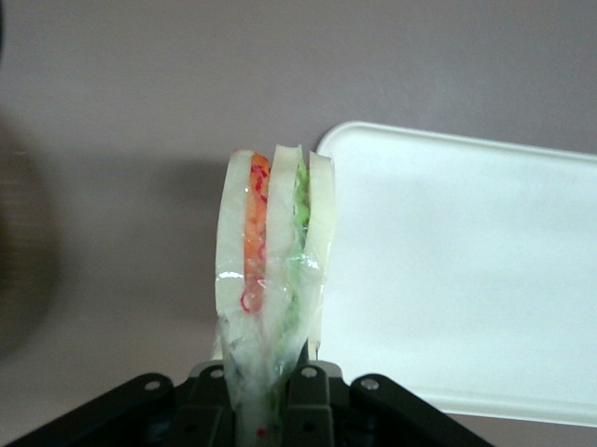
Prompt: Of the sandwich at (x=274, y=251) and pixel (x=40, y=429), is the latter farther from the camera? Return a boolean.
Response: False

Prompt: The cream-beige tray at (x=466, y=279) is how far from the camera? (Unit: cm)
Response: 34.4cm.

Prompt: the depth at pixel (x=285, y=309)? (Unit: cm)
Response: 12.5cm.

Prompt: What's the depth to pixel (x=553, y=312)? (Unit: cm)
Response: 35.6cm.

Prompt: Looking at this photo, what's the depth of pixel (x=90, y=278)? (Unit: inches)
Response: 13.0in.

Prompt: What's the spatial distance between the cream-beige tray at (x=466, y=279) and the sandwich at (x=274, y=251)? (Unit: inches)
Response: 10.8in.

